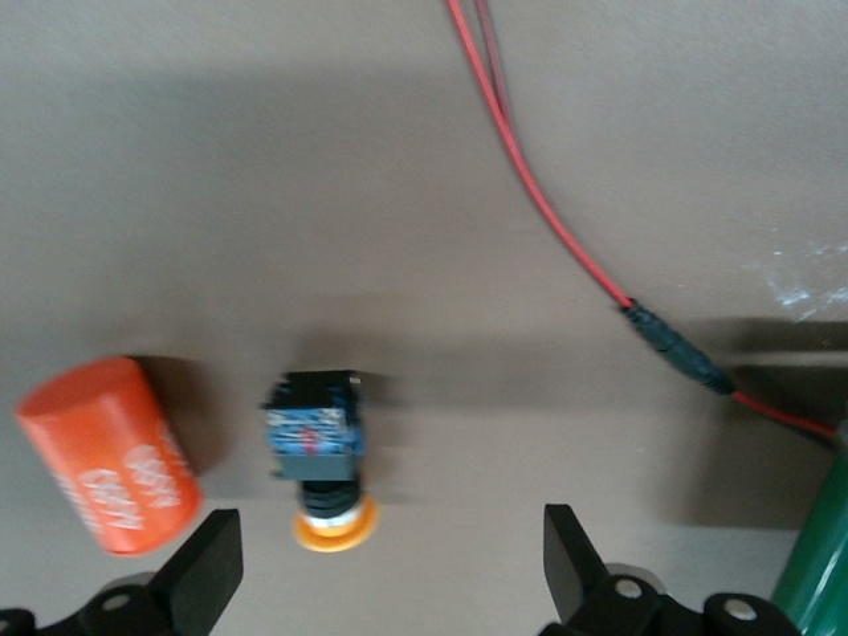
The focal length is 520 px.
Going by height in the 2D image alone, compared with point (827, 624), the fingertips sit higher.
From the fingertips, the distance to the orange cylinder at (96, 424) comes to 134 millimetres.
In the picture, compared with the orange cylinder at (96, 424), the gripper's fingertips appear lower.
